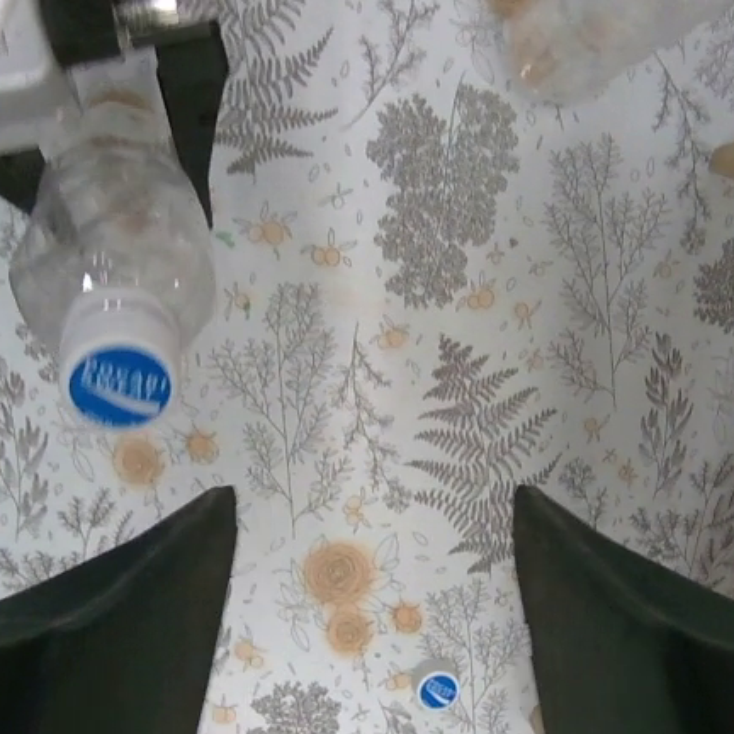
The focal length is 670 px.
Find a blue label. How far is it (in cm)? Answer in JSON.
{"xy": [119, 386], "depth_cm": 16.7}
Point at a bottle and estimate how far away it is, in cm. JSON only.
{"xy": [112, 281], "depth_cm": 18.3}
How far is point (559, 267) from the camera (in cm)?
41.0
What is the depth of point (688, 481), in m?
0.45
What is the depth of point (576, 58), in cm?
35.6
